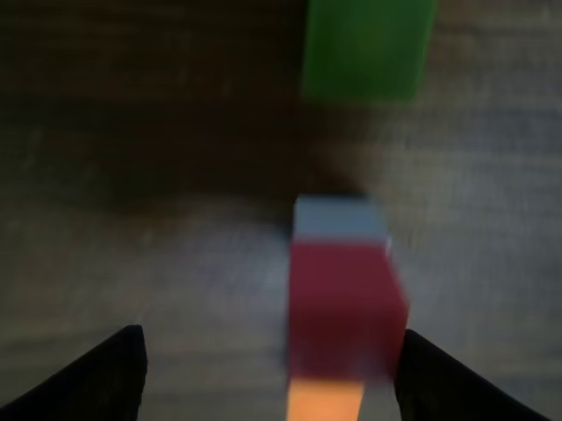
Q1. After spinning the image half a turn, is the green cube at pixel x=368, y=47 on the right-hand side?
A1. no

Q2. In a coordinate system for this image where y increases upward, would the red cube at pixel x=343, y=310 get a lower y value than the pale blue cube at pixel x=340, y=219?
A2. yes

